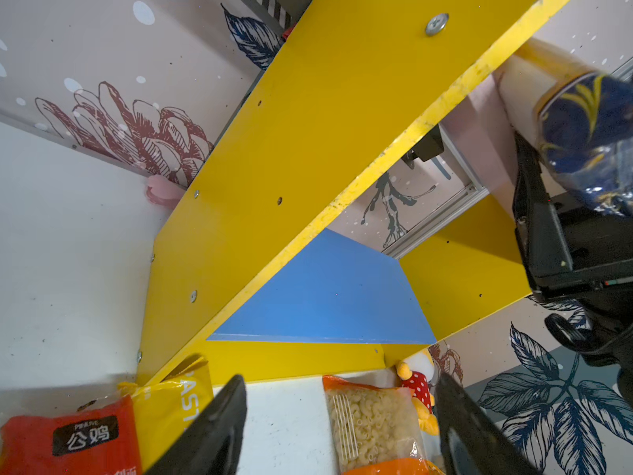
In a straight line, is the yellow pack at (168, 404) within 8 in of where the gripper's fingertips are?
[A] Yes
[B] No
[B]
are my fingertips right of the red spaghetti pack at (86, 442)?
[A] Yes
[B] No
[A]
